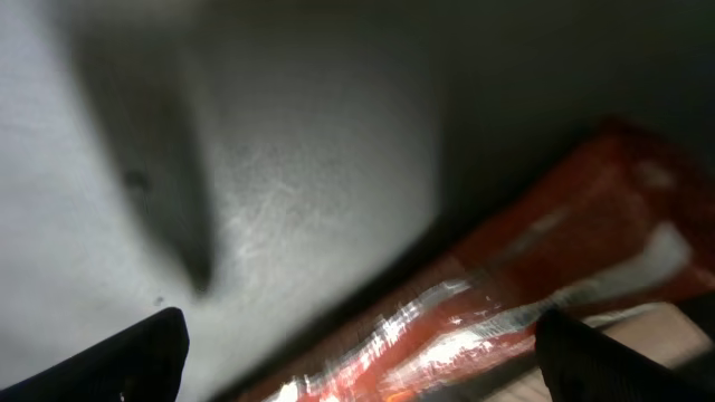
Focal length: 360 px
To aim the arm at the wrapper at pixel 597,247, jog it 56 millimetres to the right and 26 millimetres up.
